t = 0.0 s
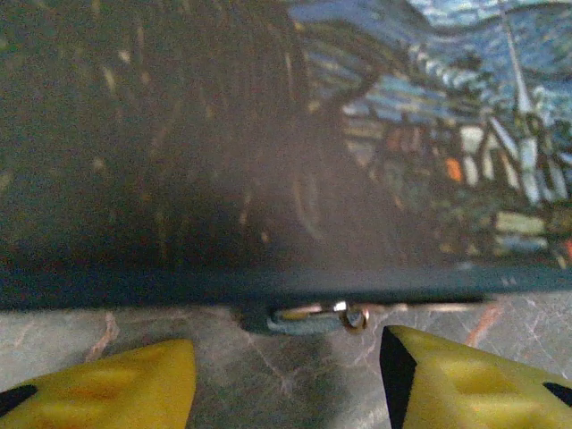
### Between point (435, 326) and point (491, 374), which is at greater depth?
Point (435, 326).

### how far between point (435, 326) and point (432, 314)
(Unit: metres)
Roughly 0.004m.

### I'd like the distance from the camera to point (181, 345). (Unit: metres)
Roughly 0.086m.

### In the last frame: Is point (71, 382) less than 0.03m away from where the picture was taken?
No.

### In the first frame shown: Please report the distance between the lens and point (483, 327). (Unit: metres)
Roughly 0.130m.

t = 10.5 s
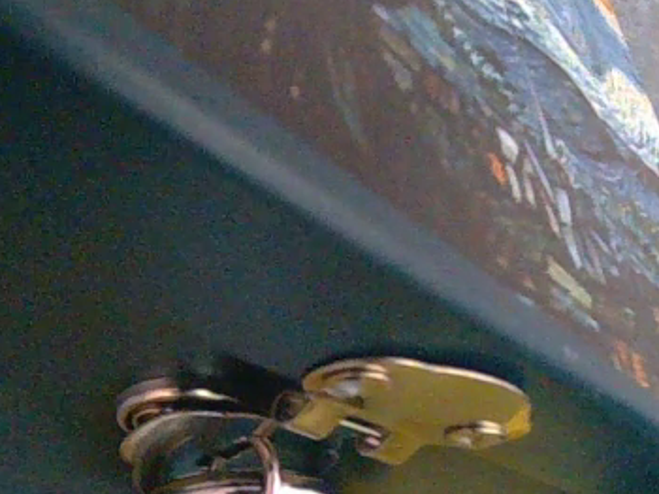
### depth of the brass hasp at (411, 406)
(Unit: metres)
Roughly 0.068m.

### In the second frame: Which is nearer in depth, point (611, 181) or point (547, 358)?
Point (547, 358).

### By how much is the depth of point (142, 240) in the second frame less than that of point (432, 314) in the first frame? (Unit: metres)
0.073m.

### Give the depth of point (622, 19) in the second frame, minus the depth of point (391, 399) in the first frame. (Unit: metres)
0.282m.

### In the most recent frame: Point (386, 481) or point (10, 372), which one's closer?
Point (10, 372).

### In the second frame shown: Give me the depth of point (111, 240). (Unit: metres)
Roughly 0.052m.

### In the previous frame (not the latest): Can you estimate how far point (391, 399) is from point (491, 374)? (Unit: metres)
Roughly 0.026m.

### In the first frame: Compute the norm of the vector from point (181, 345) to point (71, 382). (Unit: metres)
Roughly 0.024m.

